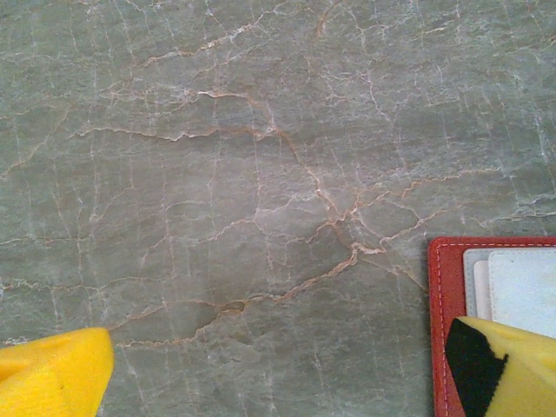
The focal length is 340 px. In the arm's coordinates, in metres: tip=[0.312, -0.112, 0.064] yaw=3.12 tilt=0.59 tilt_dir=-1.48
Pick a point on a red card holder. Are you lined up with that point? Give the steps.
Red card holder: pixel (446, 282)
Where the gripper would land: (289, 306)
Offset right in the image: about 0.064 m
Offset up in the image: about 0.010 m
Image right, in the arm's axes = (cos(yaw), sin(yaw)) = (cos(3.12), sin(3.12)) = (-1.000, 0.022)
Image up, in the arm's axes = (-sin(yaw), cos(yaw)) = (-0.022, -1.000)
Move = offset right * image right + offset up * image up = 0.064 * (-1.000, 0.022) + 0.010 * (-0.022, -1.000) = (-0.064, -0.009) m
New position = tip + move = (0.312, -0.112) + (-0.064, -0.009) = (0.248, -0.121) m
Distance to move = sqrt((-0.064)^2 + (-0.009)^2) = 0.065 m
Lined up (within 0.02 m)? 0.065 >= 0.02, so no
